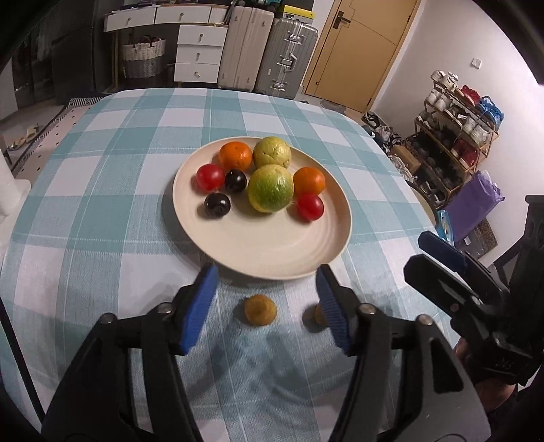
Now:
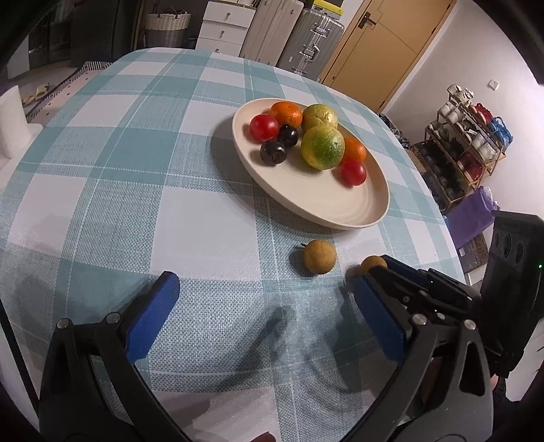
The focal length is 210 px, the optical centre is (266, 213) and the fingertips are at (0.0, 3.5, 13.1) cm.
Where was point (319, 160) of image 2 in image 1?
[263, 206]
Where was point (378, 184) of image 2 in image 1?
[341, 211]
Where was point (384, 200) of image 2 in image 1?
[345, 230]
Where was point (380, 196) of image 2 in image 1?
[343, 226]
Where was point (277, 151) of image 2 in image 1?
[218, 205]
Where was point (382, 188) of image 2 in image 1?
[344, 216]
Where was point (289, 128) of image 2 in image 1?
[235, 173]
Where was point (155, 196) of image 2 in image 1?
[116, 263]
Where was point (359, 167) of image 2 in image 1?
[315, 201]
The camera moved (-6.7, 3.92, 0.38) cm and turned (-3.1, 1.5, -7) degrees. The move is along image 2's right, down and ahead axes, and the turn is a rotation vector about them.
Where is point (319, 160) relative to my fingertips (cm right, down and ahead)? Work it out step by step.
Same point in image 1: (263, 206)
Lens distortion: small
With the camera's turn undone = (263, 206) rotated by (3.1, -1.5, 7) degrees = (259, 194)
Disparity in x = 259 - 319 = -60 px
Pixels from centre = 259 - 266 = -7 px
Depth = (focal length * move right - pixels from centre * move ahead) / disparity = (210 * (-6.7) - (-7) * 0.38) / (-60) = (-1407 - (-2.66)) / (-60) = -1404.34 / (-60) = 23.4 cm
Right of the camera: about 6.2 cm
Down from the camera: about -6.2 cm
Offset = (right, down, depth) - fingertips = (6.2, -6.2, 23.4) - (0.0, 3.5, 13.1) = (6.2, -9.7, 10.3) cm
If I closed now, would that point be between the fingertips? no
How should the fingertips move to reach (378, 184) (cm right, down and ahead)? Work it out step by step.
Same point in image 1: (341, 211)
Lens distortion: too large to triangulate
Estimated depth: about 27.2 cm
Right of the camera: about 16.2 cm
Down from the camera: about -4.2 cm
Offset = (right, down, depth) - fingertips = (16.2, -4.2, 27.2) - (0.0, 3.5, 13.1) = (16.2, -7.7, 14.1) cm
If I closed now, would that point be between the fingertips? no
